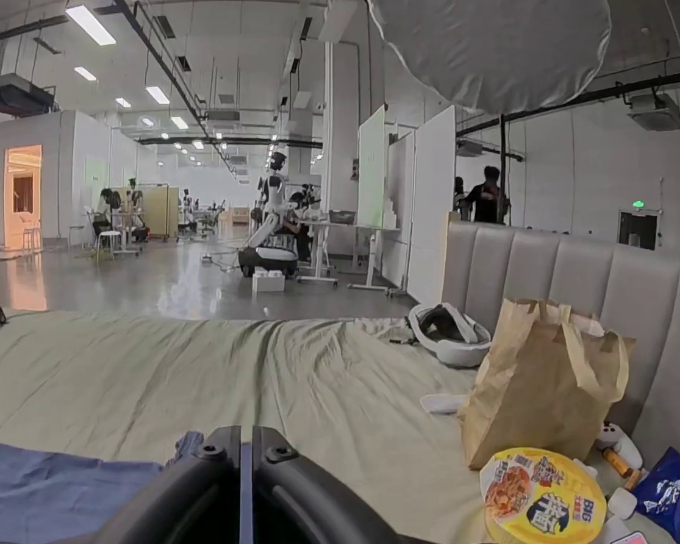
The distance between the lens and the point at x=33, y=210 is 16.2 feet.
From the viewpoint of this photo, the point at x=199, y=482 is 0.2 feet away.
The distance between the lens and the point at x=153, y=8 is 14.9 feet.
The point at x=318, y=74 is at a depth of 21.0 feet.
Comparing how far the point at x=279, y=334 and the point at x=138, y=262 are from the camera, the nearer is the point at x=279, y=334.
Going straight from the point at x=279, y=334 to the point at x=138, y=262 covers 14.9 feet.
